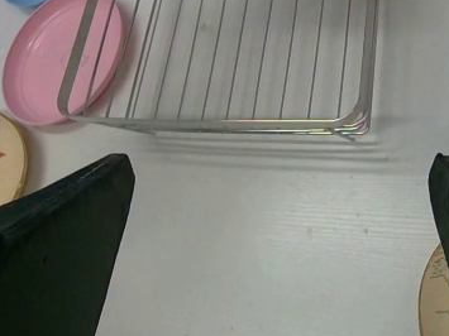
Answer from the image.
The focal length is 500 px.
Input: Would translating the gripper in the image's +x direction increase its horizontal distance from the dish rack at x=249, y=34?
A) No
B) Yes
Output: B
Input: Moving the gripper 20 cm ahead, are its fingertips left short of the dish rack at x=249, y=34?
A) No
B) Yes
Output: B
